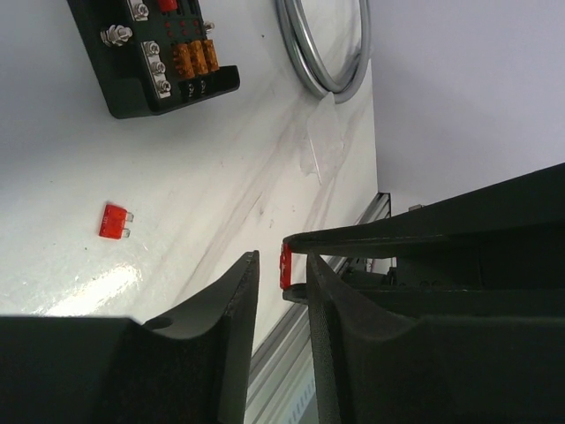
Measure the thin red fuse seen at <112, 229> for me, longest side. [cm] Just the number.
2
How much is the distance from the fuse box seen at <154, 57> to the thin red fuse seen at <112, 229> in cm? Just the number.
10
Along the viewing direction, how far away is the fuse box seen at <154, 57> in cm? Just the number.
19
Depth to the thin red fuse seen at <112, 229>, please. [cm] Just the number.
20
